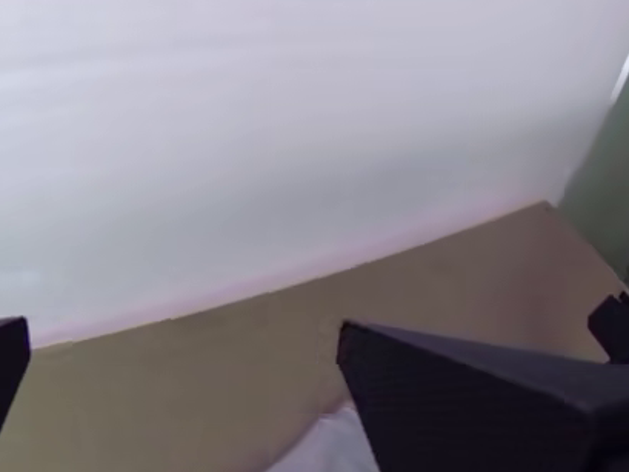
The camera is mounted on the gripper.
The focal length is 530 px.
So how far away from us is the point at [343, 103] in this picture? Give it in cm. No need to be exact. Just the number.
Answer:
47
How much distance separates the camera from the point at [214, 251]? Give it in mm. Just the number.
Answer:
496
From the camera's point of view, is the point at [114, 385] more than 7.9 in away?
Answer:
Yep.
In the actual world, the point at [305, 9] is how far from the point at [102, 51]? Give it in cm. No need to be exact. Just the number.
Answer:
15
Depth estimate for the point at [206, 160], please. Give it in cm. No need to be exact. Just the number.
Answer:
42
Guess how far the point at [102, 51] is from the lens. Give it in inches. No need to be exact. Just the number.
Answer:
12
